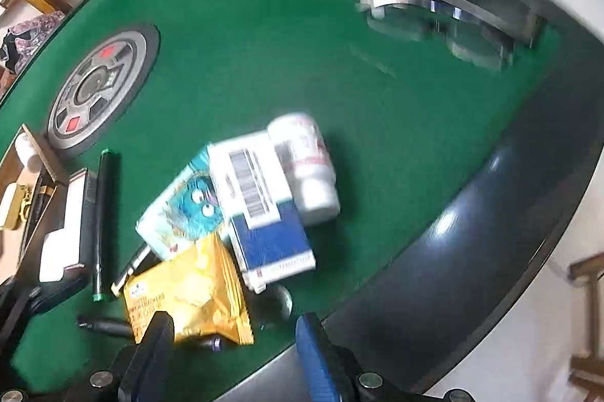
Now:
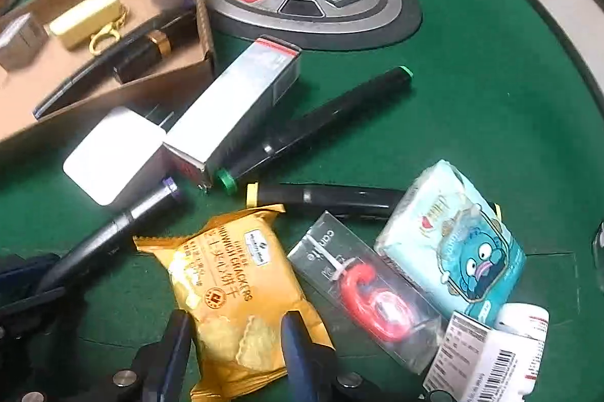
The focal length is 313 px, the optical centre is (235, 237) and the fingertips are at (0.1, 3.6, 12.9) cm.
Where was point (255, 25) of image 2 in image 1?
[82, 141]
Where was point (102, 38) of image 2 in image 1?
[25, 210]
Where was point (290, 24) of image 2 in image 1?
[96, 123]
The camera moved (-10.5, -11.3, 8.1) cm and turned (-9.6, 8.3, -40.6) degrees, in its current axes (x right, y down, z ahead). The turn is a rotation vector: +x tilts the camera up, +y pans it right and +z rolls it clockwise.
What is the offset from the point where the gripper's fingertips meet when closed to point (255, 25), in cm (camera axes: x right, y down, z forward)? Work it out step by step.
Match in image 1: (82, 141)
Lens distortion: too large to triangulate
Depth ≈ 20.7 cm
Right of the camera ≈ 1.6 cm
Down from the camera ≈ -16.9 cm
Offset = (right, down, depth) - fingertips = (1.6, -16.9, 20.7) - (0.1, 3.6, 12.9) = (1.5, -20.5, 7.8) cm
Between the fingers? no
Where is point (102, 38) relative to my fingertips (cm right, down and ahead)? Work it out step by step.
Match in image 1: (25, 210)
Lens distortion: too large to triangulate
Depth ≈ 21.4 cm
Right of the camera ≈ -11.6 cm
Down from the camera ≈ -17.4 cm
Offset = (right, down, depth) - fingertips = (-11.6, -17.4, 21.4) - (0.1, 3.6, 12.9) = (-11.7, -21.0, 8.5) cm
Between the fingers? no
